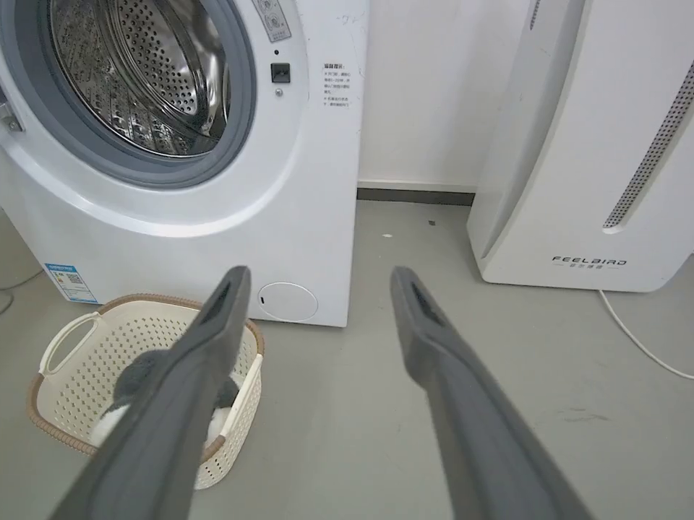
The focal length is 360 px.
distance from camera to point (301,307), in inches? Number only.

25.8

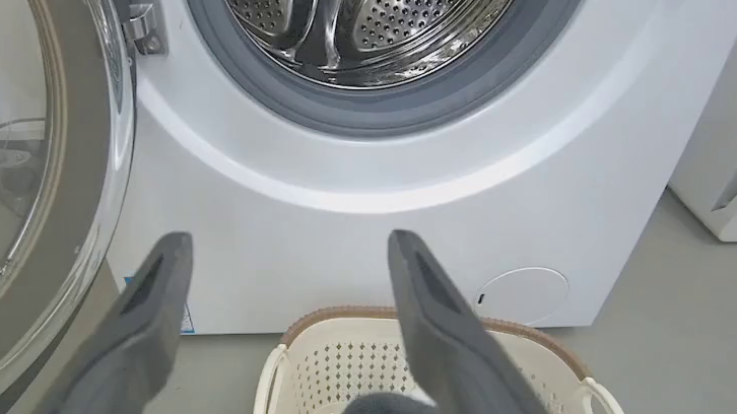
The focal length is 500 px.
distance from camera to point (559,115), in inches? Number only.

19.8

